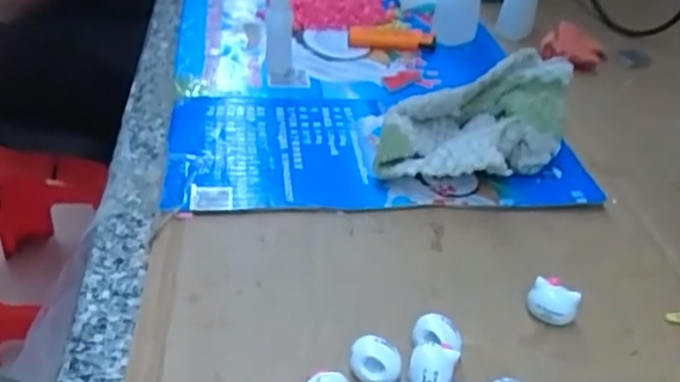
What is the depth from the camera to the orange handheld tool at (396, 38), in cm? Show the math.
Edges: (347, 36), (435, 39)
Physical size parallel to the image plane ≈ 8.0 cm
Size in the image = √((435 - 347)² + (39 - 36)²) = 88 px
Focal length ≈ 670 px
Depth = focal length × physical size / size in the image = 670 × 8.0 / 88 = 60.9 cm
